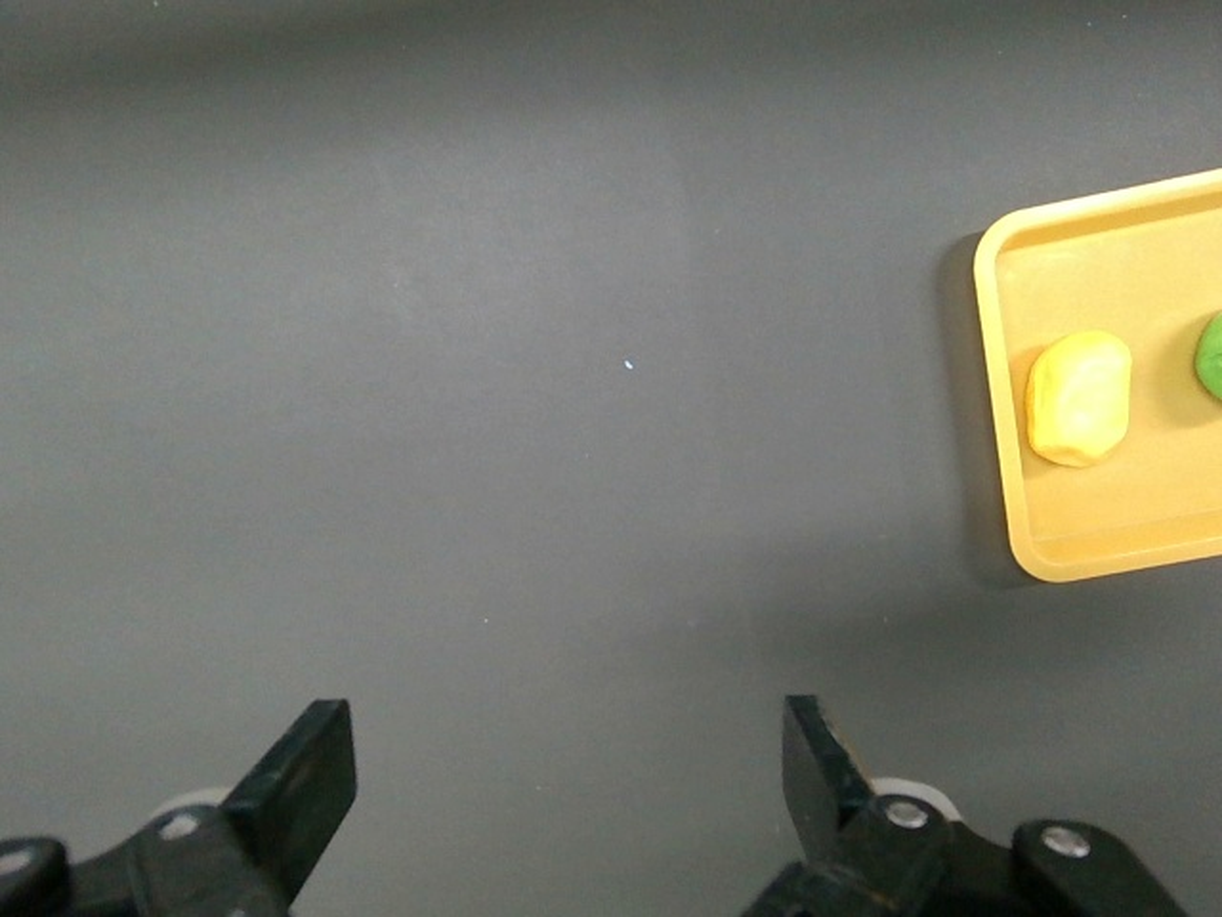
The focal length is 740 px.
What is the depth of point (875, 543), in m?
0.559
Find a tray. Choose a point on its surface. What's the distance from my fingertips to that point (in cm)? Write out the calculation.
Where the fingertips would meet: pixel (570, 746), depth ~ 16.4 cm
Tray: pixel (1014, 514), depth ~ 52.3 cm
Ahead = object depth - fingertip depth = 52.3 - 16.4 = 35.9 cm
Right of the fingertips ~ 29.3 cm
Down from the fingertips ~ -2.8 cm
Straight-line distance = sqrt(ahead**2 + right**2 + down**2) = sqrt(35.9**2 + 29.3**2 + (-2.8)**2) = 46.4 cm
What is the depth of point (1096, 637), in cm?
56.2
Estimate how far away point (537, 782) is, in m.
0.595
